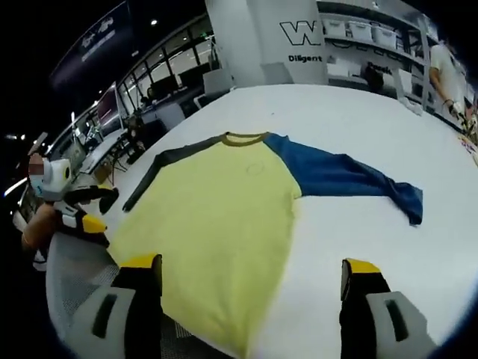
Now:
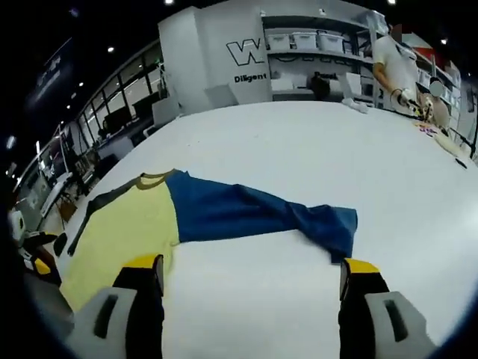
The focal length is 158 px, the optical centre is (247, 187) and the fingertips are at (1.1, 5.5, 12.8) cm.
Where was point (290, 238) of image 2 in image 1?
[385, 202]
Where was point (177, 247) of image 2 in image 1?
[299, 200]
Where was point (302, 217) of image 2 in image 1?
[394, 188]
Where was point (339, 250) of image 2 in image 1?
[416, 215]
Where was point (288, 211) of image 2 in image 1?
[386, 182]
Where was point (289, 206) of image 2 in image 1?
[386, 178]
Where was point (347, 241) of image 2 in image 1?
[421, 210]
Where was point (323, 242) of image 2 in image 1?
[407, 208]
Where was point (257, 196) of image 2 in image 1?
[362, 166]
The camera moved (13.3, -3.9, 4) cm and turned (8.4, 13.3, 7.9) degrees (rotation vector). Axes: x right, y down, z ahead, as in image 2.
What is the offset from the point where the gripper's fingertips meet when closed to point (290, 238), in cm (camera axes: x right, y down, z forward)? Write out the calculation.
Match in image 1: (385, 202)
Lens distortion: too large to triangulate
Estimated depth ≈ 19.1 cm
Right of the camera ≈ 5.5 cm
Down from the camera ≈ 6.7 cm
From the fingertips = (right, down, depth) − fingertips = (5.5, 6.7, 19.1) − (1.1, 5.5, 12.8) = (4.4, 1.2, 6.3) cm
Between the fingers? no
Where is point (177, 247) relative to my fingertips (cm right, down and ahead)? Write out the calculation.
Match in image 1: (299, 200)
Lens distortion: too large to triangulate
Estimated depth ≈ 20.5 cm
Right of the camera ≈ -10.5 cm
Down from the camera ≈ 8.9 cm
From the fingertips = (right, down, depth) − fingertips = (-10.5, 8.9, 20.5) − (1.1, 5.5, 12.8) = (-11.6, 3.4, 7.7) cm
Between the fingers? no
